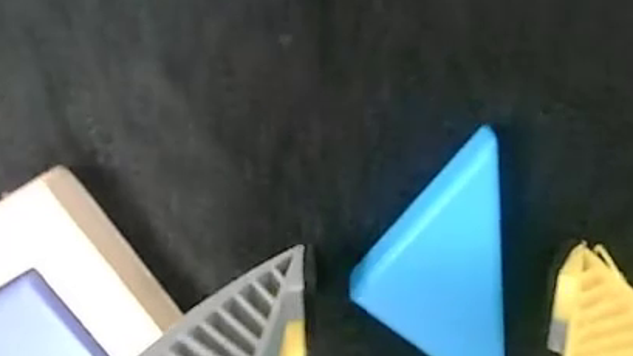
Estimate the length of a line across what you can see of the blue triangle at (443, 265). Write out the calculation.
Real size ≈ 2.4 cm
Edges: (354, 268), (502, 264)
Size in the image = √((502 - 354)² + (268 - 264)²) = 148 px
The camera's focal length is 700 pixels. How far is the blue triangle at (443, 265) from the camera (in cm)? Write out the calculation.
Distance from the camera = focal length · real size / size in the image = 700 · 2.4 / 148 = 11.4 cm
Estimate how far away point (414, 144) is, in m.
0.110
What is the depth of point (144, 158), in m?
0.111
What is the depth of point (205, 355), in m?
0.097
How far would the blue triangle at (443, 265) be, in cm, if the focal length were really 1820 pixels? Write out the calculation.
Distance from the camera = focal length · real size / size in the image = 1820 · 2.4 / 148 = 29.5 cm
